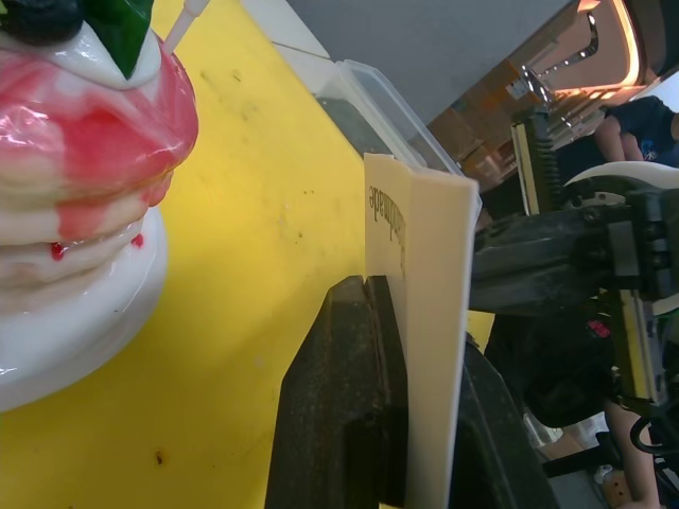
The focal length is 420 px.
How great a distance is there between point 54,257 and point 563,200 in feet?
0.56

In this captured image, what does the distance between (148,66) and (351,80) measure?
1.081 ft

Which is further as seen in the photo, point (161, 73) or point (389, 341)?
point (161, 73)

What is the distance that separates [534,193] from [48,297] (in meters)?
0.17

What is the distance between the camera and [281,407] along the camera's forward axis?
0.202ft

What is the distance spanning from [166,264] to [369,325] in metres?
0.10

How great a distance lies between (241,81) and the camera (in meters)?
0.30

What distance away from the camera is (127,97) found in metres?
0.09

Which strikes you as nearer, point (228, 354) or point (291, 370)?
point (291, 370)

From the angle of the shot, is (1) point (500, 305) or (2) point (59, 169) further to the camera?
(1) point (500, 305)

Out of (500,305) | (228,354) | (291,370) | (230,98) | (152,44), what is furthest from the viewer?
(230,98)

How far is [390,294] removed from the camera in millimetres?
74

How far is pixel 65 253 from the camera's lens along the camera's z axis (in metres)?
0.10

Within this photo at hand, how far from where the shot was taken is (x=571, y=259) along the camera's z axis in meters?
0.13

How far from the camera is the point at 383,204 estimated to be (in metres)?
0.08

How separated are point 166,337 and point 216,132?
13.5 cm

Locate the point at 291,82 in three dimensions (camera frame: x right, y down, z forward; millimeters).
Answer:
(-42, -156, 377)

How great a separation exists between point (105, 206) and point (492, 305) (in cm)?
10.8

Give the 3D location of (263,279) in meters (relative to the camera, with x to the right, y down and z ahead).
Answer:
(-0.034, 0.012, 0.196)

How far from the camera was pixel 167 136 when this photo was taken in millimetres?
99

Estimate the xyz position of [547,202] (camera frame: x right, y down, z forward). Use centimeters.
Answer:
(8.2, -2.1, 16.3)

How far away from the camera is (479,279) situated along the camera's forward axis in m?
0.12

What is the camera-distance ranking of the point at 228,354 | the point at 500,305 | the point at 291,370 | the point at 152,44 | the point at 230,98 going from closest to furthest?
1. the point at 291,370
2. the point at 152,44
3. the point at 500,305
4. the point at 228,354
5. the point at 230,98
